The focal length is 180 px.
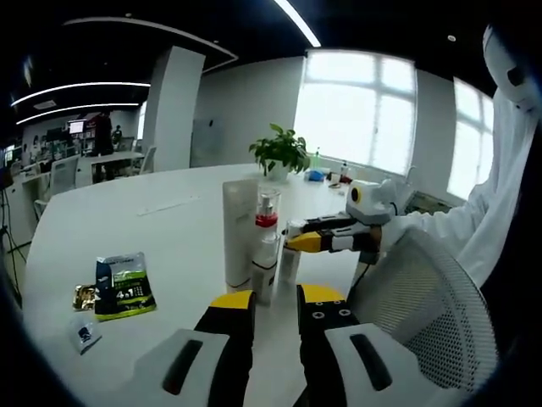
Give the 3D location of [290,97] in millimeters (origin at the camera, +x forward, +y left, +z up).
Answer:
(2471, -248, 1656)

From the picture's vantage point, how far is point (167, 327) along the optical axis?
16.9 centimetres

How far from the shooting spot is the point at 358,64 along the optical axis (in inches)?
73.30

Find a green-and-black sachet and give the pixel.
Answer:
(123,284)

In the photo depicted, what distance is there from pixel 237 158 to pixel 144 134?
190.0 cm

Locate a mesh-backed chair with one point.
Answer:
[432,314]

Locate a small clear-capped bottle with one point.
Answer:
(264,270)

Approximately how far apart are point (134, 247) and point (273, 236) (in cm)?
33.0

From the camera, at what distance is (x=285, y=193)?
873mm

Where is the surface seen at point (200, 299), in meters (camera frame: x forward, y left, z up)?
(0.236, 0.118, -0.151)

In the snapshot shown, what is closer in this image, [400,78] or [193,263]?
[193,263]

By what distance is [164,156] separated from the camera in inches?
100.44

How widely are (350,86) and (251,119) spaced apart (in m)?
1.730

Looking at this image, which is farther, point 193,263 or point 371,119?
point 371,119

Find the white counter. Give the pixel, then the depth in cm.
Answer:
[127,220], 39.3 cm

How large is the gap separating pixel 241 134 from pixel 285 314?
3151 millimetres

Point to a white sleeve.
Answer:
(474, 220)

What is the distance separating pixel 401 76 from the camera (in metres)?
1.589

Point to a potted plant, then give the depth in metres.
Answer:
(281, 153), 1.053 metres

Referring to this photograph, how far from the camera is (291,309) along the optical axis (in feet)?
0.812

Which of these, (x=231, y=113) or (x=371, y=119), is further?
(x=231, y=113)

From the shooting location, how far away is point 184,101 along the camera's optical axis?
2.448 metres

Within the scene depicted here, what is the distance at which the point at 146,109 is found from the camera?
7.721 ft
